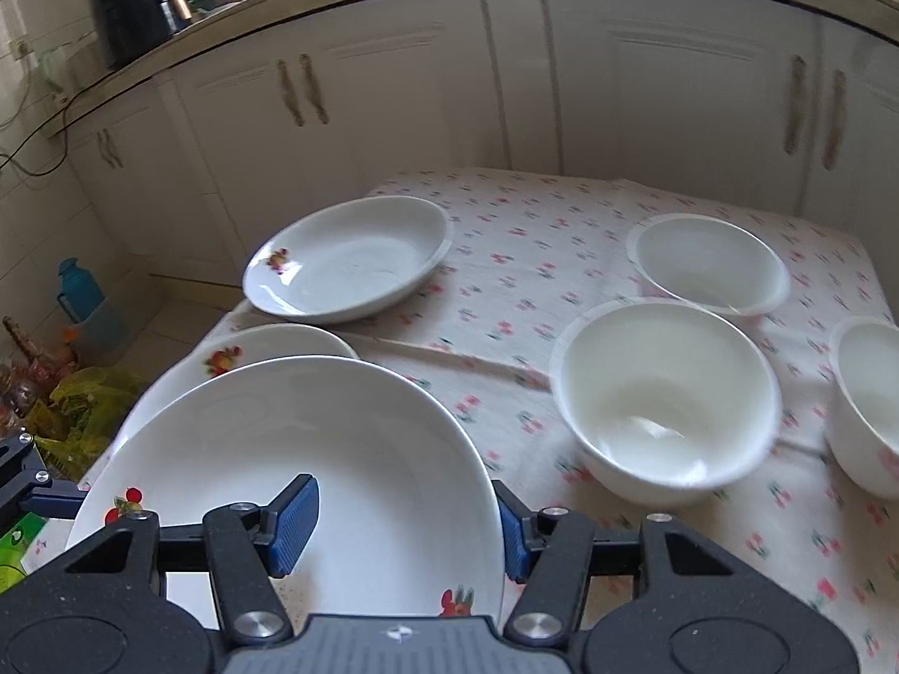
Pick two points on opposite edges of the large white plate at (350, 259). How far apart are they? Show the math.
Real size ~ 17.8 cm
Edges: (246, 295), (451, 227)
Size in the image = sqrt((451 - 246)**2 + (295 - 227)**2) = 216 px
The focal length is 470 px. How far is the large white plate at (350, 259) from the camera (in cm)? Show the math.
Distance = focal length * real size / size in the image = 470 * 17.8 / 216 = 38.7 cm
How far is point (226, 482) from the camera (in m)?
0.178
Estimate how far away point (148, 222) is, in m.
1.344
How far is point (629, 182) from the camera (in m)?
0.425
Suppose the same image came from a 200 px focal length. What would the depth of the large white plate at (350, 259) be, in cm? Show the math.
Distance = focal length * real size / size in the image = 200 * 17.8 / 216 = 16.5 cm
